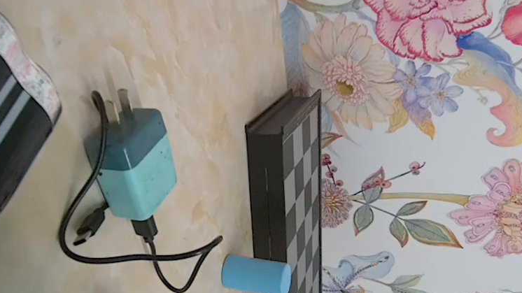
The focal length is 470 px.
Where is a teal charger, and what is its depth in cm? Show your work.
Position in the image: (137, 175)
Endpoints: (127, 218), (154, 109)
Size in the image = sqrt((154 - 127)^2 + (218 - 109)^2) = 112 px
Real size: about 5.7 cm
Distance from the camera = focal length * real size / size in the image = 470 * 5.7 / 112 = 23.9 cm
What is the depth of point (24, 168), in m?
0.170
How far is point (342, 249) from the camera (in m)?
0.745
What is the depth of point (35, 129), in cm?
17.0
